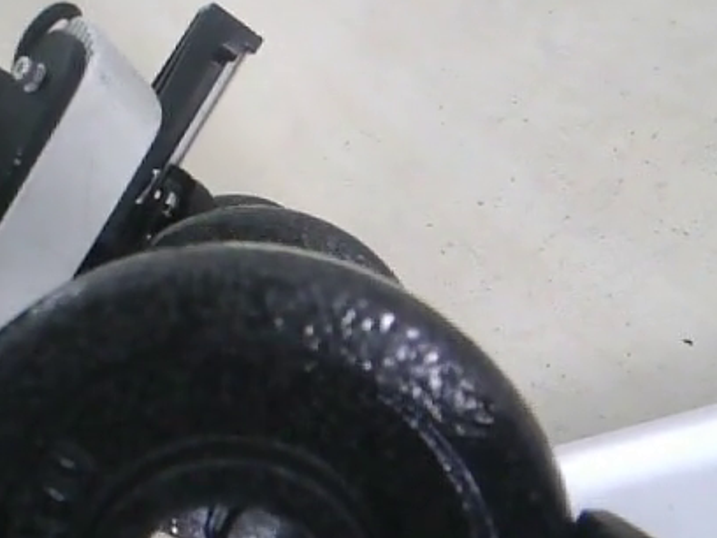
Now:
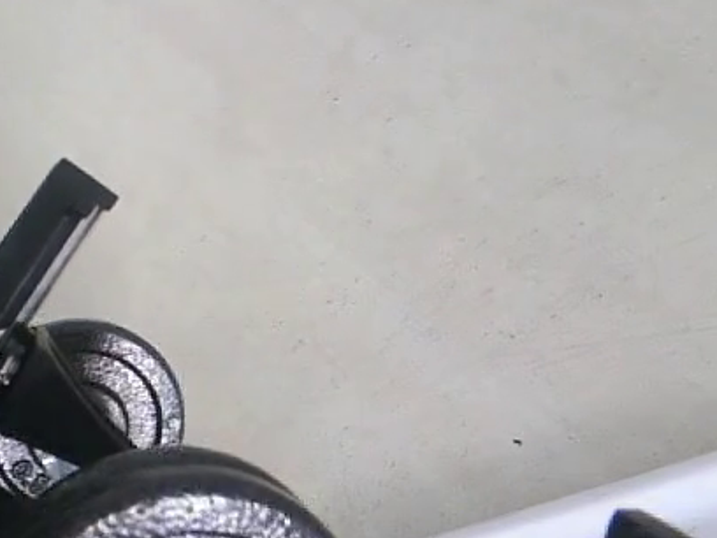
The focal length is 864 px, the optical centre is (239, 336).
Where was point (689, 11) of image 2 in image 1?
out of view
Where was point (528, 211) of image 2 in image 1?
[708, 100]
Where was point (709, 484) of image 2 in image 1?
out of view
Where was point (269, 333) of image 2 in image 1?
[418, 236]
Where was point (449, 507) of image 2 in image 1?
[609, 408]
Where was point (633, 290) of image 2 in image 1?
out of view
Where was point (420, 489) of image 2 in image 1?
[579, 390]
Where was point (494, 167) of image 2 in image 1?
[671, 55]
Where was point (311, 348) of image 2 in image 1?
[462, 251]
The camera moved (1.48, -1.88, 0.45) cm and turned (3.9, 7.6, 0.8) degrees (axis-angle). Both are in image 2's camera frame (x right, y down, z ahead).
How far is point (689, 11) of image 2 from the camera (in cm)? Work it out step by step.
In image 1: out of view, so can't triangulate
Depth by eye ≈ 39.1 cm
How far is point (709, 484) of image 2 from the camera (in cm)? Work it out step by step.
In image 1: out of view, so can't triangulate
Depth by eye ≈ 30.9 cm
